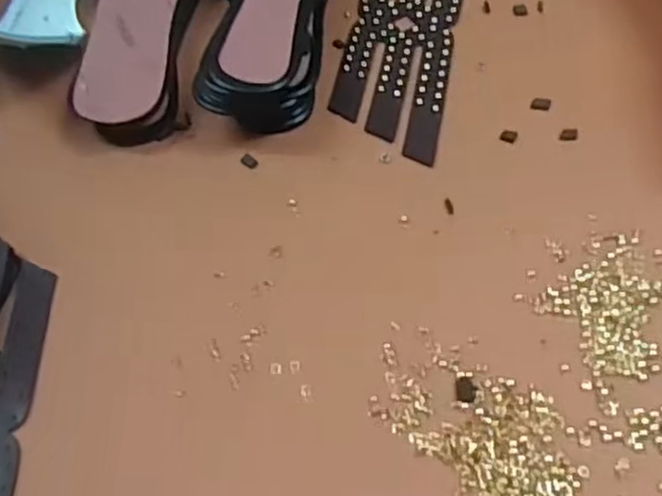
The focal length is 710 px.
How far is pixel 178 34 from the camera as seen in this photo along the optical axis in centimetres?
45.0

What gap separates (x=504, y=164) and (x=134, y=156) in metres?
0.219

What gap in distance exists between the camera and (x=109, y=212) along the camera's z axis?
39.9 centimetres

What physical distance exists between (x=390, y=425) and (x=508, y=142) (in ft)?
0.593

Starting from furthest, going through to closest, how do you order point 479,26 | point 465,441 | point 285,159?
point 479,26 > point 285,159 > point 465,441

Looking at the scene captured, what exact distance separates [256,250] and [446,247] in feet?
0.333

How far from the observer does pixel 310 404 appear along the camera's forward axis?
1.100 feet

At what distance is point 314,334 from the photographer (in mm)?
354

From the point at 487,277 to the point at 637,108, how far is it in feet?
0.500

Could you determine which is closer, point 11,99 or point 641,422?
point 641,422

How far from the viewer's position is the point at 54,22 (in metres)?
0.482

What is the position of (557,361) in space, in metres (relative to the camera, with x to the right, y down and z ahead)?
(0.107, 0.053, 0.341)

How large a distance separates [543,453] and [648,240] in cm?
13.0

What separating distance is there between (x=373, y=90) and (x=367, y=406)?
199 millimetres

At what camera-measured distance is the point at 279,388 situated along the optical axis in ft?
1.115

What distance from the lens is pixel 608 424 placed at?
32.5 centimetres

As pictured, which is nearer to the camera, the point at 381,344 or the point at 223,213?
the point at 381,344

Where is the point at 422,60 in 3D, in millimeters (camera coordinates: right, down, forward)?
(58, -119, 444)

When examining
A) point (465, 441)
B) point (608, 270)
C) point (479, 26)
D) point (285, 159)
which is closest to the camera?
point (465, 441)

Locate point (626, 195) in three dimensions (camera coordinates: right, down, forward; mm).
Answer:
(161, -29, 389)

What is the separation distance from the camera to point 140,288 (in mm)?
372

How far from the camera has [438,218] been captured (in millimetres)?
386

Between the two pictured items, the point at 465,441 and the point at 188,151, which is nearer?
the point at 465,441
